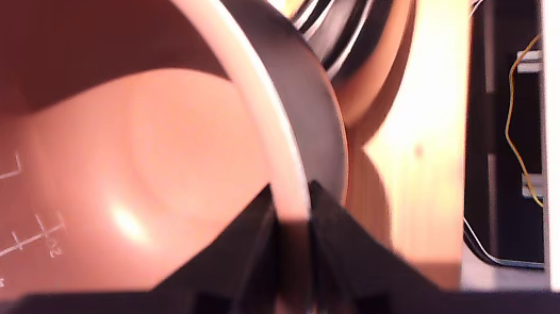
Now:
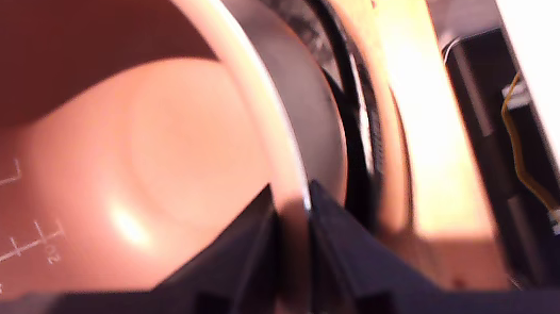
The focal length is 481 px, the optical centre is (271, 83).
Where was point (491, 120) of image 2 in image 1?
[496, 78]
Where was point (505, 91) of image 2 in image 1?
[520, 52]
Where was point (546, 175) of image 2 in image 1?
[532, 140]
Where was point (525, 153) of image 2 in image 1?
[519, 116]
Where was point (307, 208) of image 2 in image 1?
moved
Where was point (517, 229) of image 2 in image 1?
[488, 181]
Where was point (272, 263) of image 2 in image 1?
on the gripper
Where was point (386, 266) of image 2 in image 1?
on the gripper
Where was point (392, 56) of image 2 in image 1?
out of view
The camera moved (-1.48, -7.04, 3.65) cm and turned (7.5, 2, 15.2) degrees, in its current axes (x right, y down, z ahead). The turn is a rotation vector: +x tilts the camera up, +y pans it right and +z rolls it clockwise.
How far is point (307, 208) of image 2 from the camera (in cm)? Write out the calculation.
Match in image 1: it moved, so can't triangulate
Depth ≈ 10.8 cm
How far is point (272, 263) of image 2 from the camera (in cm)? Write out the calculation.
Match in image 1: it moves with the camera, so can't triangulate
Depth ≈ 10.8 cm
